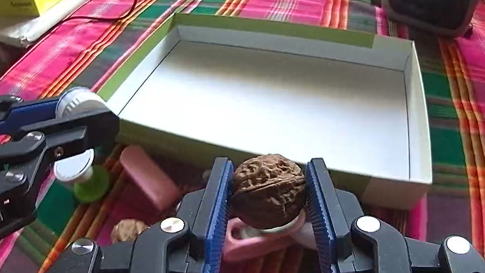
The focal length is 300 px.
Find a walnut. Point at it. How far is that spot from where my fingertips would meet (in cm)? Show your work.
Where the fingertips would meet: at (268, 174), depth ≈ 12.9 cm
Walnut: at (269, 186), depth ≈ 10.2 cm
Ahead = object depth - fingertip depth = 10.2 - 12.9 = -2.7 cm
Right of the fingertips ≈ 0.0 cm
Down from the fingertips ≈ -0.3 cm
Distance = √(ahead² + right² + down²) = √((-2.7)² + 0.0² + (-0.3)²) = 2.7 cm
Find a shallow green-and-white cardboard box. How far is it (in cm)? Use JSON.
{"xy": [206, 88], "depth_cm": 26.0}
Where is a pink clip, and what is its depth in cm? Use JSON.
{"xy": [244, 243], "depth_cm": 14.2}
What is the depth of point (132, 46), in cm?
32.2
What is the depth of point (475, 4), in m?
0.268
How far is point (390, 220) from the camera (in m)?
0.166
